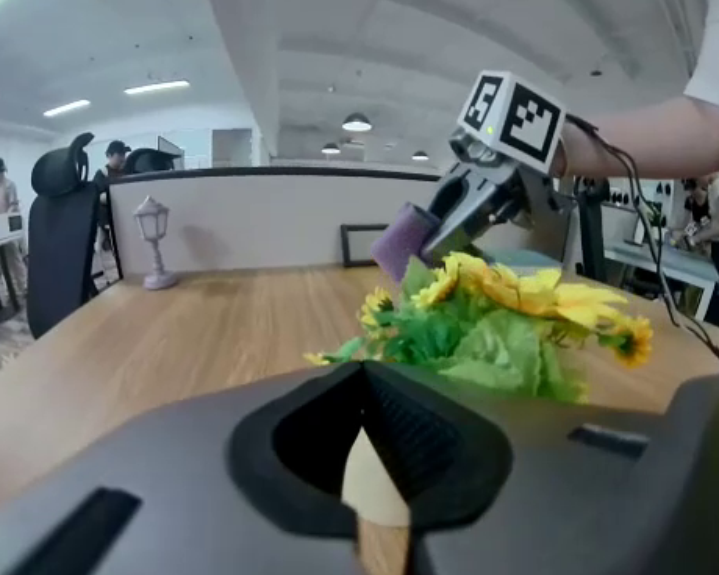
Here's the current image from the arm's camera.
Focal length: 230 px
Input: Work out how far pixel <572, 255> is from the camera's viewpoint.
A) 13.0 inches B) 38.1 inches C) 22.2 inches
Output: B
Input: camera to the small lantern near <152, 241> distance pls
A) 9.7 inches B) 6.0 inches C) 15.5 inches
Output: C
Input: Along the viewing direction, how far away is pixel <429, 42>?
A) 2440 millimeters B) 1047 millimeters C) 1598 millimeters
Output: A
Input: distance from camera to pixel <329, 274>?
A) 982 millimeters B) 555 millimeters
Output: B
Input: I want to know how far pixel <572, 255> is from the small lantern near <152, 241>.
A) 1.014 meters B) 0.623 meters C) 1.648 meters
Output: C
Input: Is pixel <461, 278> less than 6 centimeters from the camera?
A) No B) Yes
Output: A
